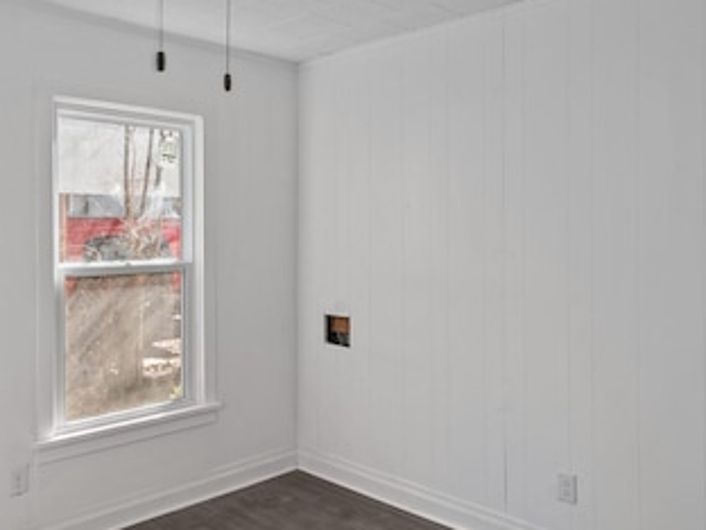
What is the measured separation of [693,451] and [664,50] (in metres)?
1.57

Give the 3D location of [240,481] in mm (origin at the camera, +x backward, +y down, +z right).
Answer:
(-4113, 1230, -654)

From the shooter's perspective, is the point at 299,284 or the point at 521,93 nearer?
the point at 521,93

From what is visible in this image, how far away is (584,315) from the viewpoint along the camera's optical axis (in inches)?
122

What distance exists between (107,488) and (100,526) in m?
0.18

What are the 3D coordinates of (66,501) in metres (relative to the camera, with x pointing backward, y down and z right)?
(-3.35, 1.11, -1.36)

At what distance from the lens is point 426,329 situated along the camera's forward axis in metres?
3.74

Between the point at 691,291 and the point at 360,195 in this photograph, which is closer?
the point at 691,291

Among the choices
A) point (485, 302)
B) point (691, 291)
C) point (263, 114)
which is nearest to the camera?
point (691, 291)

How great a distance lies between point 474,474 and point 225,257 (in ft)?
5.79

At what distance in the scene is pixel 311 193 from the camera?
14.1ft

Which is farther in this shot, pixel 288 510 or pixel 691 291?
pixel 288 510

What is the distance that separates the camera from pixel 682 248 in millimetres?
2804

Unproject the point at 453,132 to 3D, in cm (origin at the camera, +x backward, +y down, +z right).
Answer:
(-354, -68, 51)

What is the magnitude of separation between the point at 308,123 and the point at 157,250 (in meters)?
1.24

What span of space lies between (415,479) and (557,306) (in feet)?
4.21

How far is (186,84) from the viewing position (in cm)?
373

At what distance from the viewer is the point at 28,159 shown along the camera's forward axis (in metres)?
3.11

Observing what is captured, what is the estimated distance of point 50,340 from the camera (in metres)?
3.24

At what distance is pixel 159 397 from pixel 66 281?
2.83 ft

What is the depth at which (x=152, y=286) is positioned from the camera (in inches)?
148

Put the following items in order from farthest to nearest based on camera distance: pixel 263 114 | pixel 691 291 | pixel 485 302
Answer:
pixel 263 114 > pixel 485 302 > pixel 691 291

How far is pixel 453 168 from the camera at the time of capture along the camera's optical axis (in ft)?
11.7
